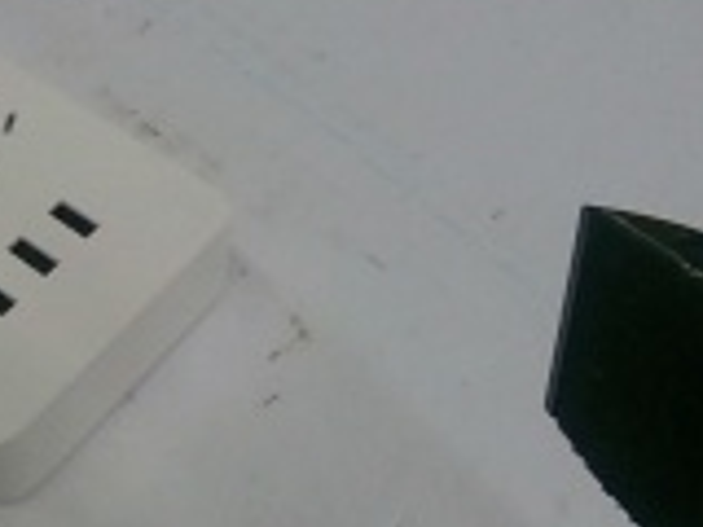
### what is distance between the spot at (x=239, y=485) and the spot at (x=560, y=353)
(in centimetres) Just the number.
11.2

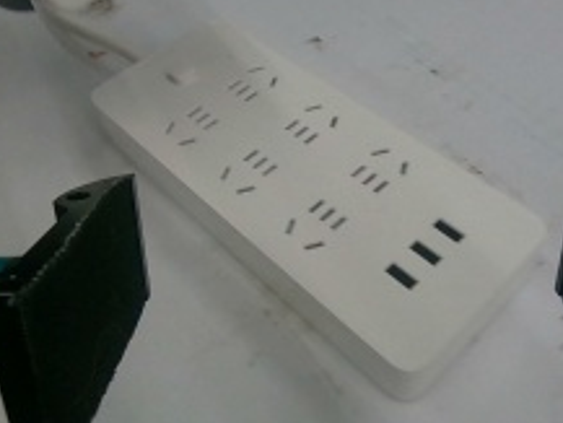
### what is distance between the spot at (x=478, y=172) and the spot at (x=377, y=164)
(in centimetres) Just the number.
6.1

